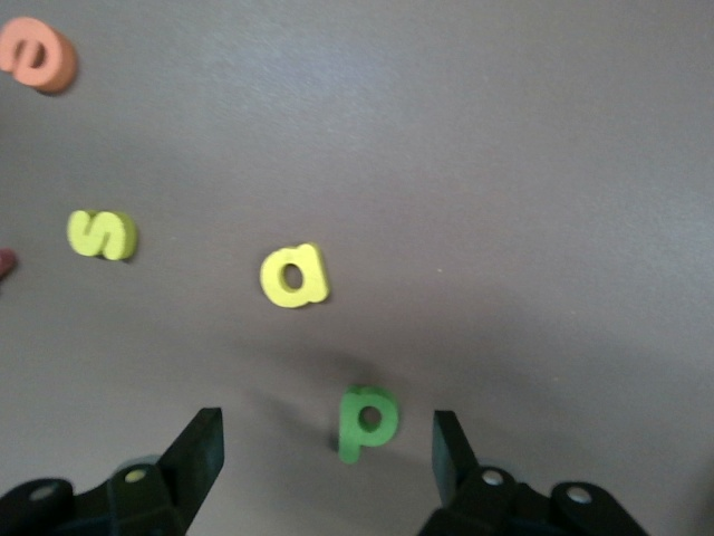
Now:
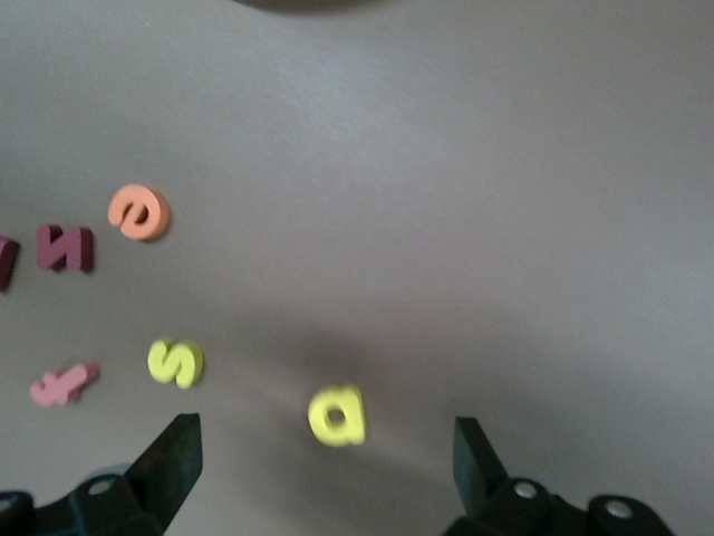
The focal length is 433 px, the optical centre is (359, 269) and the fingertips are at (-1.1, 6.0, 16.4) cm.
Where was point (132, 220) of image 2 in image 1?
[26, 64]
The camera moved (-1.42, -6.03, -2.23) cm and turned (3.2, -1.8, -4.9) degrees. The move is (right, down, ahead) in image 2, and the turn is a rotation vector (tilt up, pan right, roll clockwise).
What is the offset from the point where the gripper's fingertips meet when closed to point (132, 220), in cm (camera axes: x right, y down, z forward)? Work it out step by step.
Match in image 1: (26, 64)
Lens distortion: small
Corrected for the turn = (26, 64) rotated by (-3.2, 1.8, 4.9) degrees = (72, 71)
Shift in y = 71 - 220 = -149 px
Pixels from centre = 71 - 269 = -198 px
Depth = (focal length * move down - pixels from centre * move ahead) / shift = (433 * (-6.03) - (-198) * (-2.23)) / (-149) = (-2610.99 - 441.54) / (-149) = -3052.53 / (-149) = 20.5 cm
Right of the camera ≈ -10.9 cm
Down from the camera ≈ -2.4 cm
Offset = (right, down, depth) - fingertips = (-10.9, -2.4, 20.5) - (-1.1, 6.0, 16.4) = (-9.8, -8.4, 4.1) cm
Between the fingers? no
